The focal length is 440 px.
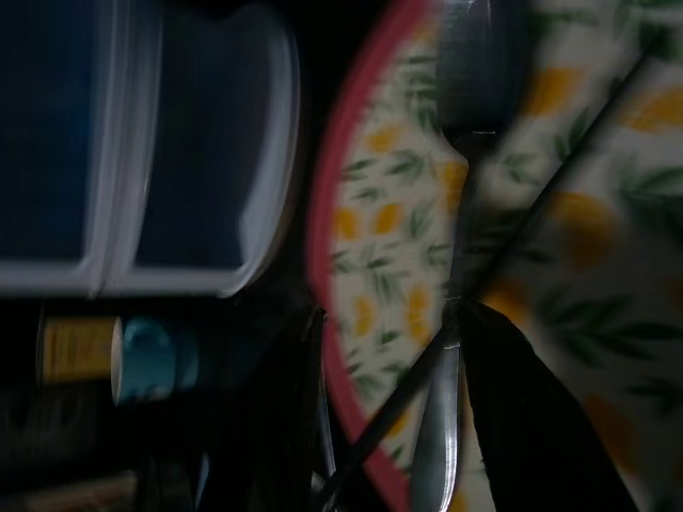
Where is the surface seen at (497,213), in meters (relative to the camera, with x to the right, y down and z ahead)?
(0.050, -0.013, 0.142)

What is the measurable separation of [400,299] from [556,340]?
6.5 cm

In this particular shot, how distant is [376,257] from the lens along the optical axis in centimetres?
19.2

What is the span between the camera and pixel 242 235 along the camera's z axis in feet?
0.996

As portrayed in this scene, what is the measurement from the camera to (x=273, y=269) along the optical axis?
0.937 feet

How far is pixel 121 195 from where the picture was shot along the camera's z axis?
250 mm

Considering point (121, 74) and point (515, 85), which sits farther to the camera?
point (121, 74)

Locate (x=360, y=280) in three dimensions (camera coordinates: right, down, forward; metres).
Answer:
(0.007, 0.011, 0.198)

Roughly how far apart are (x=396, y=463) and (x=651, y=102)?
140mm

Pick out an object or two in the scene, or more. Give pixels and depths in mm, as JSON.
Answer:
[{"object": "spoon", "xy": [455, 267], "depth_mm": 154}]

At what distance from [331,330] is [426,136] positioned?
9.9 cm

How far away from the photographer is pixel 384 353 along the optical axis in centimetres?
18.0

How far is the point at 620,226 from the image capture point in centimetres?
11.4

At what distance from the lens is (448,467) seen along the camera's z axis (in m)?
0.141

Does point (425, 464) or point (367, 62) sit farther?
point (367, 62)

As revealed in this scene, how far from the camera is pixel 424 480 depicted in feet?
0.488

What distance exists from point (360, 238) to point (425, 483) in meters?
0.103
